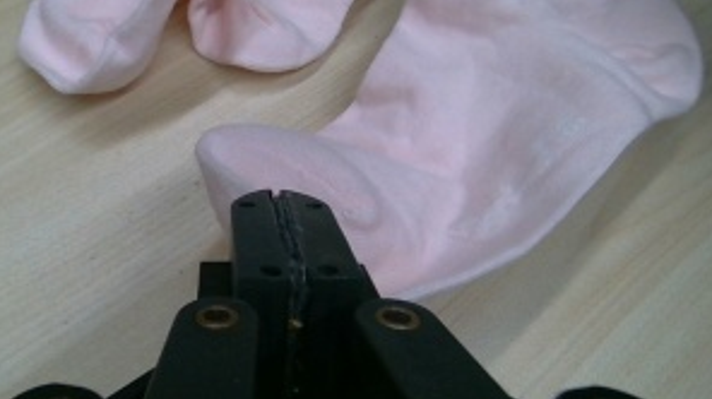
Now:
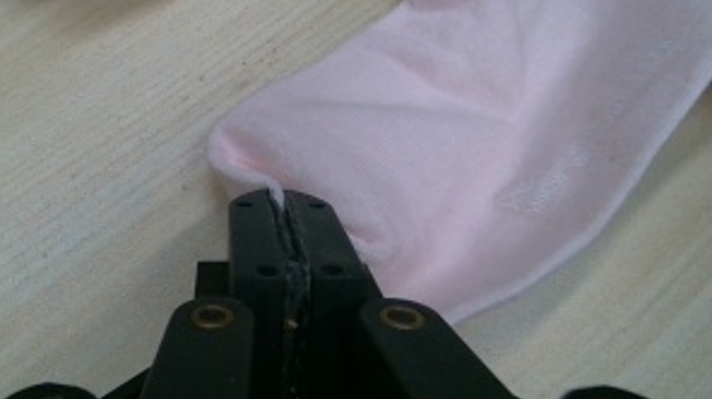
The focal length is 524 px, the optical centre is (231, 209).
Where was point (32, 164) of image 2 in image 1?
[59, 247]
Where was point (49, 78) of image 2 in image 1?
[75, 177]
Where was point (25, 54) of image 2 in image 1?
[57, 156]
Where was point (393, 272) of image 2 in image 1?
hidden
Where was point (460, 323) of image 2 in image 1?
hidden
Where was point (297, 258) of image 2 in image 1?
on the gripper
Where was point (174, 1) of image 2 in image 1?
[178, 120]
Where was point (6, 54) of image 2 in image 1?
[41, 156]
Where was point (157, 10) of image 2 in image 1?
[164, 127]
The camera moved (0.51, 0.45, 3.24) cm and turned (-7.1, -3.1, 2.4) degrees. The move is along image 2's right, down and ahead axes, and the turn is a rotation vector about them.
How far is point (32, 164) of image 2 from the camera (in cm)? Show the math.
In image 1: (59, 247)
Lens distortion: small
Corrected for the turn = (59, 247) rotated by (7.1, 3.1, -2.4) degrees = (91, 188)
Shift in x = 91 - 32 = 59 px
Pixels from centre = 91 - 231 = -140 px
Depth = (focal length × move right - pixels from centre × move ahead) / shift = (524 × 0.51 - (-140) × 3.24) / 59 = (267.24 - (-453.6)) / 59 = 720.84 / 59 = 12.2 cm
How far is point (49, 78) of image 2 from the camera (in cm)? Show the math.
In image 1: (75, 177)
Lens distortion: small
Corrected for the turn = (75, 177) rotated by (7.1, 3.1, -2.4) degrees = (101, 118)
Shift in x = 101 - 49 = 52 px
Pixels from centre = 101 - 231 = -130 px
Depth = (focal length × move right - pixels from centre × move ahead) / shift = (524 × 0.51 - (-130) × 3.24) / 52 = (267.24 - (-421.2)) / 52 = 688.44 / 52 = 13.2 cm
